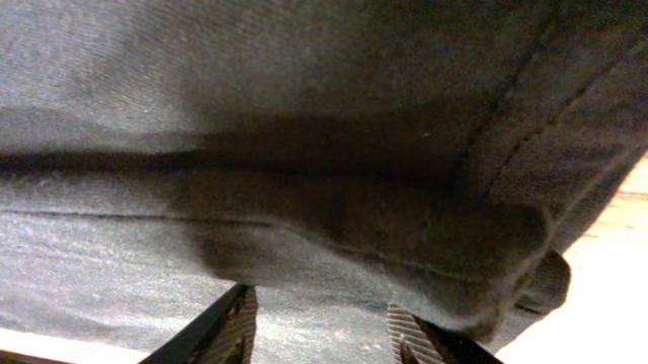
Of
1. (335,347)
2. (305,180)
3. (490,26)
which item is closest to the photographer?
(490,26)

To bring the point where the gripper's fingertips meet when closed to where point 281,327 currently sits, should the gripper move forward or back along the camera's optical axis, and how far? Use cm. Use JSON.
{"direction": "forward", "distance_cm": 2.6}

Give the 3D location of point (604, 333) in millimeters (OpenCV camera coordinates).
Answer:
(87, 47, 100)

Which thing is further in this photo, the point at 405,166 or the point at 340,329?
the point at 340,329

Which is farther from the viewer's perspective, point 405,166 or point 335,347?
point 335,347

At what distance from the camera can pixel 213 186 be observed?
0.225 ft

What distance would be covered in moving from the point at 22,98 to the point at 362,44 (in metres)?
0.070

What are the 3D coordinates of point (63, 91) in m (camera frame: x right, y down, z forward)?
(-0.050, -0.017, 0.063)

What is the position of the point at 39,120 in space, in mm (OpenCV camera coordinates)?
(-62, -13, 71)

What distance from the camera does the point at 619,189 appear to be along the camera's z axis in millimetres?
59

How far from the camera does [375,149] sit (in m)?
0.060

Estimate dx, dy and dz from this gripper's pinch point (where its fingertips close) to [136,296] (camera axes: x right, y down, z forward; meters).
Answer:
(-0.073, 0.011, 0.035)

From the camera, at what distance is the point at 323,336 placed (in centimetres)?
11.9

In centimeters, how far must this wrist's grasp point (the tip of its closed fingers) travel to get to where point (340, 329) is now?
2.5

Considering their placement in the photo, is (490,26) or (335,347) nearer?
(490,26)

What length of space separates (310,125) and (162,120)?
30 mm

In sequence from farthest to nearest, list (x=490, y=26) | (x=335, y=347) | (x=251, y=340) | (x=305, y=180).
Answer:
(x=335, y=347) > (x=251, y=340) > (x=305, y=180) > (x=490, y=26)

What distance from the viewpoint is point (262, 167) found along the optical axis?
2.69 inches

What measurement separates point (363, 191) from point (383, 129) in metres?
0.013

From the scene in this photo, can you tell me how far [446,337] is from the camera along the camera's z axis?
0.062 metres

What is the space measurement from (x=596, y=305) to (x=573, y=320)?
0.011 meters

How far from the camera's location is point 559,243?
71 millimetres

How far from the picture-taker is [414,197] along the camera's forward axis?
6.1 cm

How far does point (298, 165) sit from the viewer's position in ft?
0.217

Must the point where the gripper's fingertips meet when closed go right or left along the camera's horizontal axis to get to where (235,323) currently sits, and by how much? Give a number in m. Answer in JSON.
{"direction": "left", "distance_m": 0.020}

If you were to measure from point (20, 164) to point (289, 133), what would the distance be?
0.244 ft

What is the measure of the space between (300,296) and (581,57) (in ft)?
0.283
